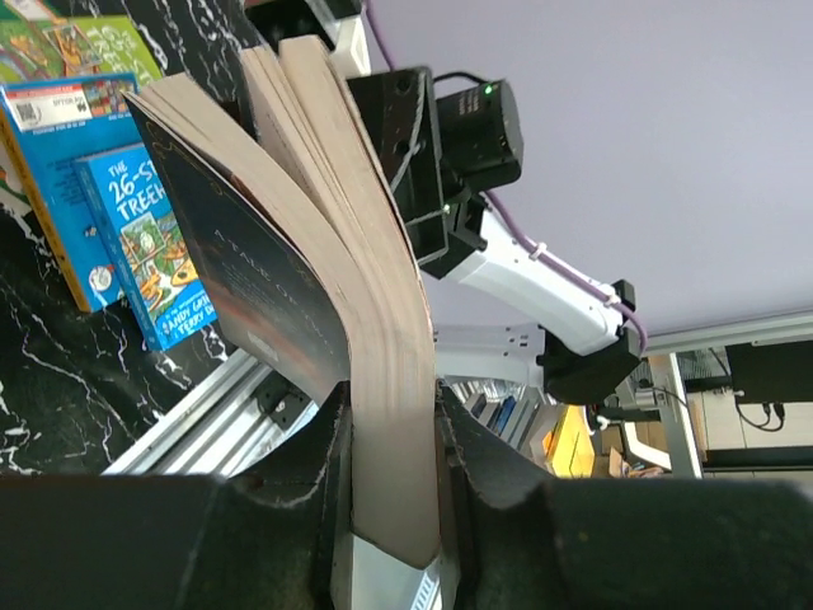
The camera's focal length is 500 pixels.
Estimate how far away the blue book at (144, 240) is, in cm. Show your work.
Physical size ~ 19.7 cm
Opposite edges: (107, 151), (184, 337)
Size in the image = sqrt((184 - 107)**2 + (337 - 151)**2) = 201 px
Depth = focal length * physical size / size in the image = 500 * 19.7 / 201 = 49.0 cm
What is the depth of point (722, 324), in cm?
78.4
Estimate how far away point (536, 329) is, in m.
0.555
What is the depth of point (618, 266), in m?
0.791
